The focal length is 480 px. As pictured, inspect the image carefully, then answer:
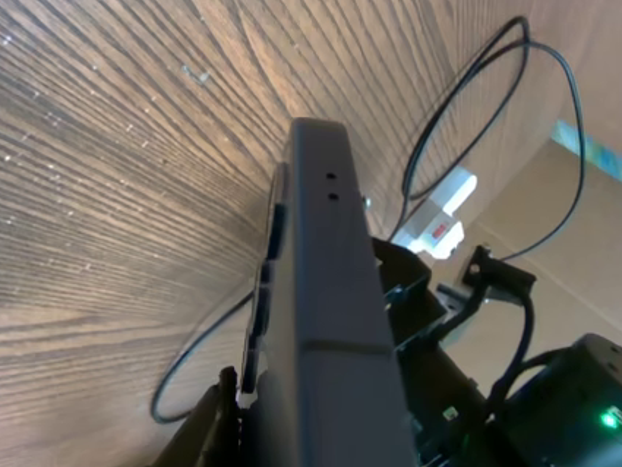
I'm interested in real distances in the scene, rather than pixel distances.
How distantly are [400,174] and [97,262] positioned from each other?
0.318 m

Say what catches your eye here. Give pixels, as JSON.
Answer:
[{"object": "phone", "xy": [322, 270]}]

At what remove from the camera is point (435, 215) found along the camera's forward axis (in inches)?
22.94

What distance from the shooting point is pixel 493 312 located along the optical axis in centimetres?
93.8

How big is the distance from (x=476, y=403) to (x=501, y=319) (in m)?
0.715

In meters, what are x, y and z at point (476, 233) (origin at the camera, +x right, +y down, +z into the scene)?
(0.329, 0.000, 0.983)

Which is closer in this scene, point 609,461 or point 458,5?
point 609,461

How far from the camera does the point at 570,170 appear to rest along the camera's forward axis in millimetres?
955

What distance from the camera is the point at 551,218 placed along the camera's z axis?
0.949 meters

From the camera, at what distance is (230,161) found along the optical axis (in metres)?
0.254

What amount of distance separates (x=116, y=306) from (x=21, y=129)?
0.133 m

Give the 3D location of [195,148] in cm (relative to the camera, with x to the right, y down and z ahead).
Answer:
(-5.6, -4.1, 22.6)

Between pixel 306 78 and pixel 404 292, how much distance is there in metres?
0.128

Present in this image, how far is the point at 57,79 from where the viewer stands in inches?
6.02

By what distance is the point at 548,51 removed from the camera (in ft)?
1.787

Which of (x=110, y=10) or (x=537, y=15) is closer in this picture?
(x=110, y=10)

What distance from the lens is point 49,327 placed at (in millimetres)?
231

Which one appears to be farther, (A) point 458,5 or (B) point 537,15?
(B) point 537,15
